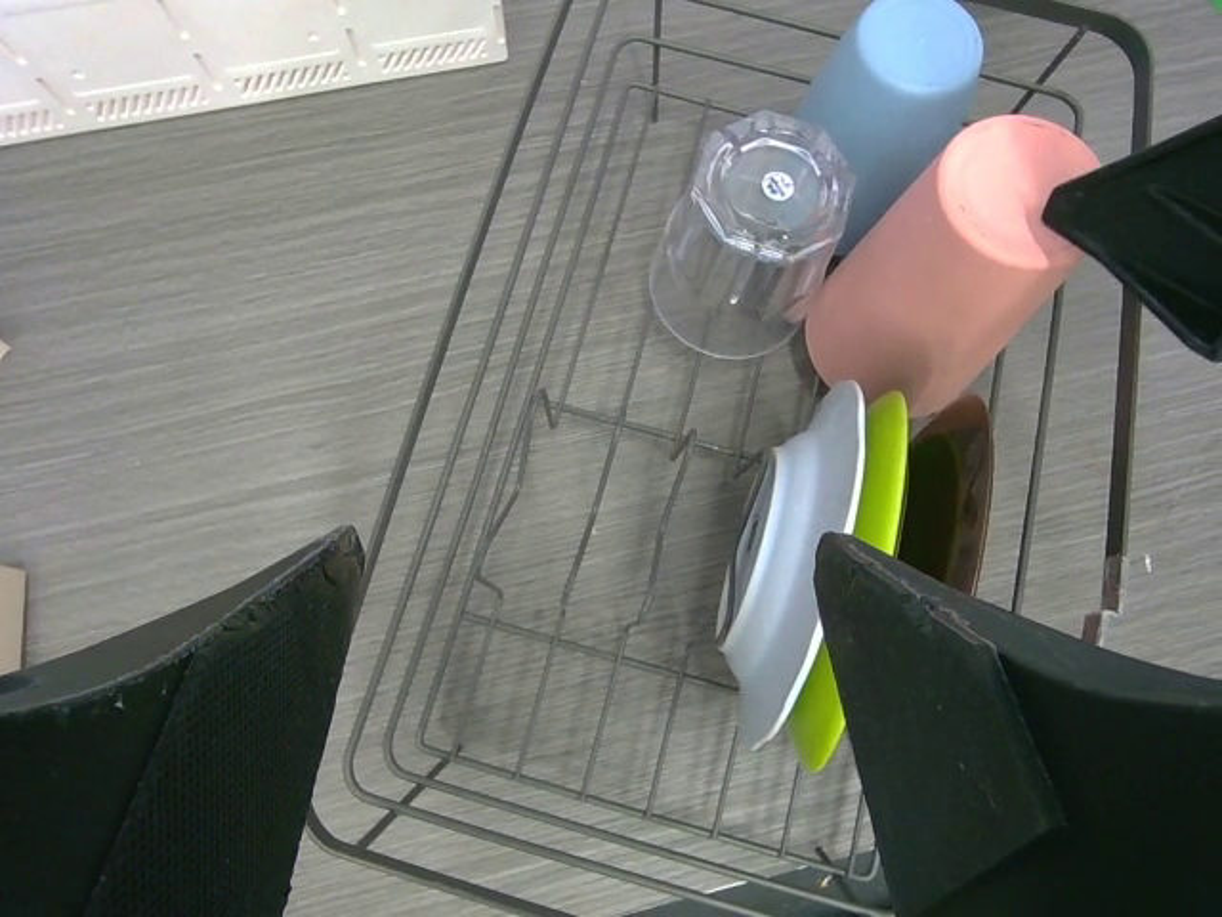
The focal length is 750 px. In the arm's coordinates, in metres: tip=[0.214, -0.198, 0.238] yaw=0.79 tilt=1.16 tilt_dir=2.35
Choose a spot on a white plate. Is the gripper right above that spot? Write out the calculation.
White plate: pixel (800, 547)
Going straight down, the gripper lands at: (582, 628)
Error right in the image ≈ 0.070 m
Error up in the image ≈ 0.019 m
Image right, in the arm's axes = (cos(yaw), sin(yaw)) = (cos(0.79), sin(0.79)) = (0.704, 0.710)
Image up, in the arm's axes = (-sin(yaw), cos(yaw)) = (-0.710, 0.704)
Move = error right × image right + error up × image up = 0.070 × (0.704, 0.710) + 0.019 × (-0.710, 0.704) = (0.036, 0.063) m
New position = tip + move = (0.214, -0.198) + (0.036, 0.063) = (0.250, -0.135) m
Distance to move = √(0.036² + 0.063²) = 0.073 m
Lined up (within 0.02 m)? 0.073 ≥ 0.02, so no
